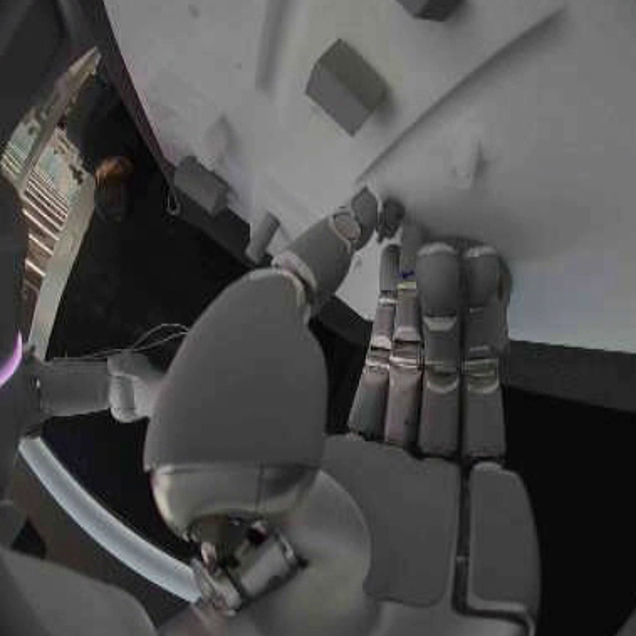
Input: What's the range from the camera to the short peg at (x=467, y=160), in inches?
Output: Around 2.3 inches
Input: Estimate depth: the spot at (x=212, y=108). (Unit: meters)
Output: Around 0.122 meters
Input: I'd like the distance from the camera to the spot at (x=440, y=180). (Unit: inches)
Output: Around 3.3 inches
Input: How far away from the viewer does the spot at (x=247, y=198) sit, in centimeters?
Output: Around 22.6 centimeters
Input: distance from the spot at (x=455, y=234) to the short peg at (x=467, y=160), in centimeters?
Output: Around 4.9 centimeters
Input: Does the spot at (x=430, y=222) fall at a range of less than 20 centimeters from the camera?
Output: Yes
